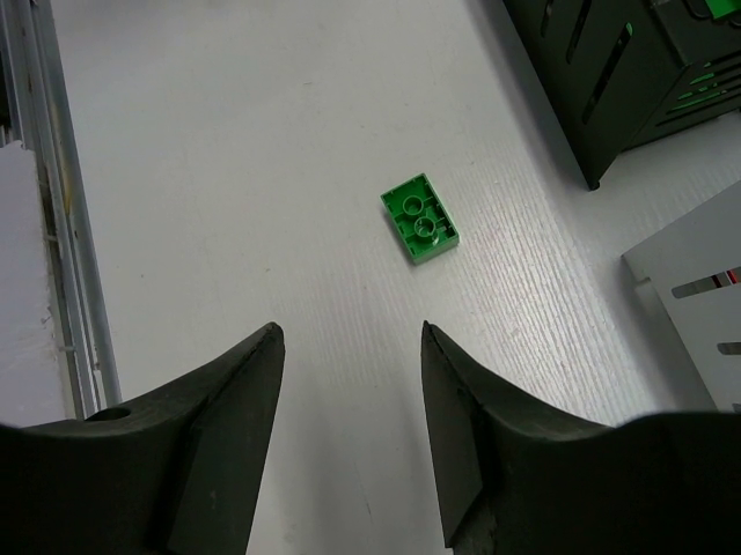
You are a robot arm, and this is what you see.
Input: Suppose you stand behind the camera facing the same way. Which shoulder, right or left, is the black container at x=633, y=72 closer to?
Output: Right.
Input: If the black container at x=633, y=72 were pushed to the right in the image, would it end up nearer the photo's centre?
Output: No.
